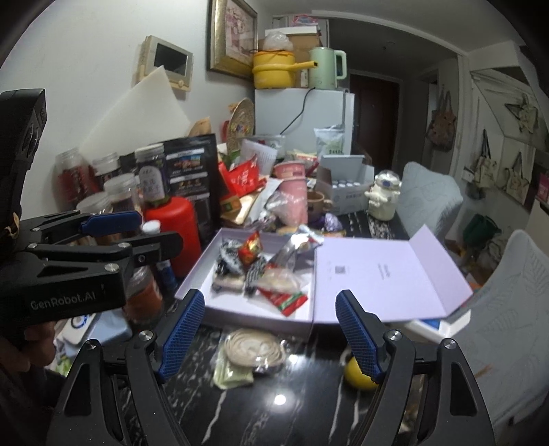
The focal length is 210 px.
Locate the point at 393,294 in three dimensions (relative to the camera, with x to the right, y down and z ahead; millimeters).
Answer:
(197, 97, 287)

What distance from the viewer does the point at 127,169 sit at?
0.379 metres

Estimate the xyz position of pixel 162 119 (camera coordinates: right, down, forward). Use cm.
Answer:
(-30.7, -32.8, 48.4)

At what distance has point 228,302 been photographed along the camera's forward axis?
370mm

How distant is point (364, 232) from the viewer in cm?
58.8

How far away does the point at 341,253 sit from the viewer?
0.396 meters

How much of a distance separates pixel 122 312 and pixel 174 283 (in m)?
0.127

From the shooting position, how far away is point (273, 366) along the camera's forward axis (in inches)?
9.63

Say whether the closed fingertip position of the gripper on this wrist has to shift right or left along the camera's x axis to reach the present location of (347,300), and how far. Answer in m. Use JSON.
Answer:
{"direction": "right", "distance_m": 0.039}

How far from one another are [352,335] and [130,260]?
116 mm

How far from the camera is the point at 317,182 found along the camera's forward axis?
645mm

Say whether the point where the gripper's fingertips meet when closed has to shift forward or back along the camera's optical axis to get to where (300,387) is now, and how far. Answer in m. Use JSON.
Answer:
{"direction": "forward", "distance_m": 0.108}

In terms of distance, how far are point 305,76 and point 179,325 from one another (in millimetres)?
1308

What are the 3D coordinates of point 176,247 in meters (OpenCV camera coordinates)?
(-0.063, 0.009, 0.133)

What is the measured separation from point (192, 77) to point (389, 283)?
0.814m

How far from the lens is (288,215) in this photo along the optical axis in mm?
500

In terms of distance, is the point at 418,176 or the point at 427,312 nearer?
the point at 427,312

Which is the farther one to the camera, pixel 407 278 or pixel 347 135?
pixel 347 135

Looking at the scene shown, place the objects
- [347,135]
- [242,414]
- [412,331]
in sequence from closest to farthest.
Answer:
[242,414] < [412,331] < [347,135]

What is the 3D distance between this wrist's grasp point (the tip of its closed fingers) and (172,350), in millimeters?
73

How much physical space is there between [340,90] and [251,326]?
1.082m

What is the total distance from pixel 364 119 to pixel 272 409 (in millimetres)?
3993

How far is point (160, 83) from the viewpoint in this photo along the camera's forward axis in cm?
42.2

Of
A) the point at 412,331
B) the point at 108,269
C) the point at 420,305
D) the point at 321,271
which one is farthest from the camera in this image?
the point at 321,271

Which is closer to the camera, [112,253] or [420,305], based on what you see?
[112,253]

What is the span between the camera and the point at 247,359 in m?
0.248

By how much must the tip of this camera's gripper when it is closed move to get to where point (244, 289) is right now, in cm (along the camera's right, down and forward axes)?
(-4.8, 6.4, 25.1)
